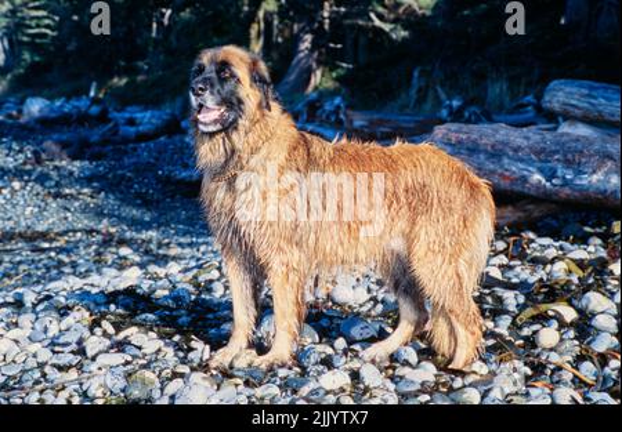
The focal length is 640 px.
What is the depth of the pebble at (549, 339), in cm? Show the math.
Edges: (534, 338), (560, 338)
Real span: about 18.2 cm
Span in the image = 560 - 534 = 26 px
Distance from the camera = focal length * real span / span in the image = 640 * 18.2 / 26 = 448.0 cm
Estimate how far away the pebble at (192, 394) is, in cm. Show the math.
Edges: (176, 394), (214, 394)
Real span: about 22.0 cm
Span in the image = 214 - 176 = 38 px
Distance from the camera = focal length * real span / span in the image = 640 * 22.0 / 38 = 370.5 cm
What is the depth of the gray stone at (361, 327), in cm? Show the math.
Edges: (339, 329), (378, 329)
Real span: about 29.2 cm
Span in the image = 378 - 339 = 39 px
Distance from the camera = focal length * real span / span in the image = 640 * 29.2 / 39 = 479.2 cm
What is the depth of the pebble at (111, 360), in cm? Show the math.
Edges: (95, 360), (131, 359)
Real span: about 24.0 cm
Span in the image = sqrt((131 - 95)^2 + (360 - 359)^2) = 36 px
Distance from the camera = focal length * real span / span in the image = 640 * 24.0 / 36 = 426.7 cm
